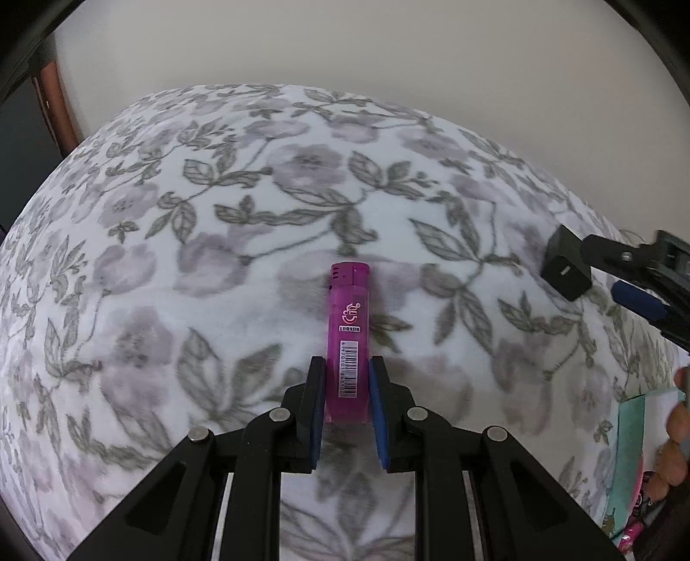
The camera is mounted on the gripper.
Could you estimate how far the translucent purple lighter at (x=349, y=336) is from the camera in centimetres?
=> About 12.2 cm.
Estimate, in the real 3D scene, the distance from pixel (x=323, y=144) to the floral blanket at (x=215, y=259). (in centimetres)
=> About 15.0 cm.
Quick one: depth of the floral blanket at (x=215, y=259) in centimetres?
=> About 15.4 cm.
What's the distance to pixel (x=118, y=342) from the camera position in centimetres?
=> About 12.0 cm.
